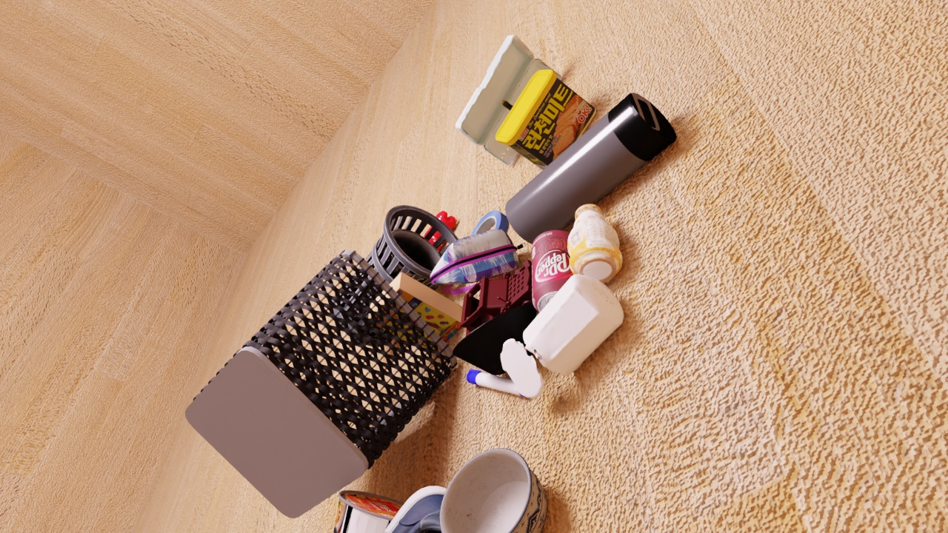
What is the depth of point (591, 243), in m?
0.80
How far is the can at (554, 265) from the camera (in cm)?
86.7
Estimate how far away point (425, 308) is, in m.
1.07
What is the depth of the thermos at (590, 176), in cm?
91.6
